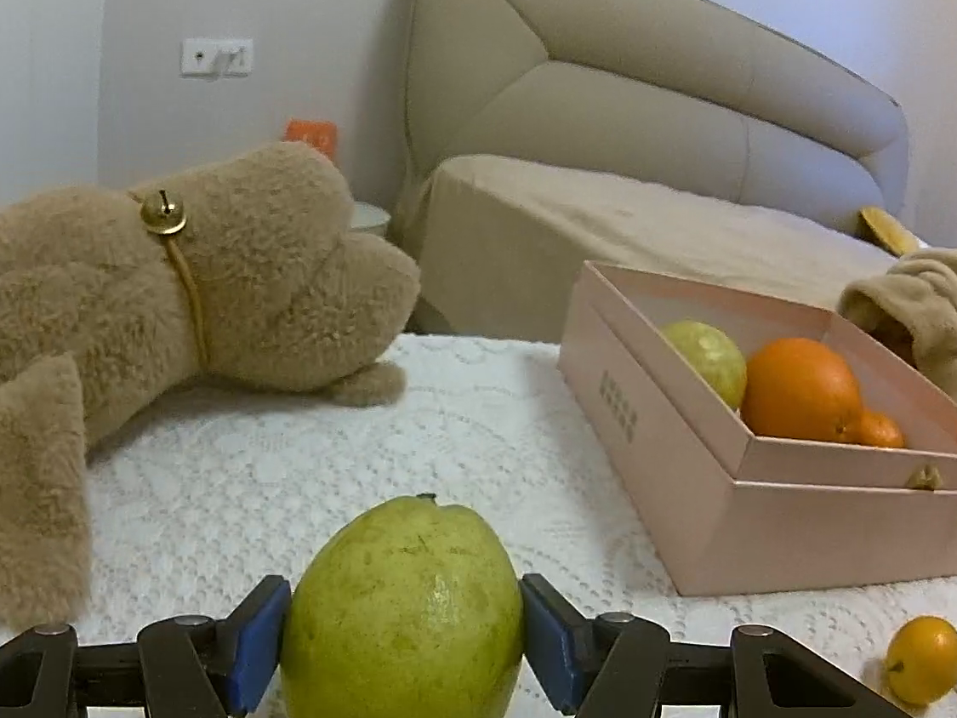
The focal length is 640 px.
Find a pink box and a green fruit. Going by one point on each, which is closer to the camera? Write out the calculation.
Pink box: at (738, 510), depth ~ 19.2 cm
Green fruit: at (403, 629), depth ~ 11.0 cm
Depths: 11.0 < 19.2
Closer: green fruit
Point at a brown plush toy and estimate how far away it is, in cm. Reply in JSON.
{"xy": [77, 303], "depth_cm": 19.8}
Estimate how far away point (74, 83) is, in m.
1.049
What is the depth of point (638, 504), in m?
0.254
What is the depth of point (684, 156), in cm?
138.1
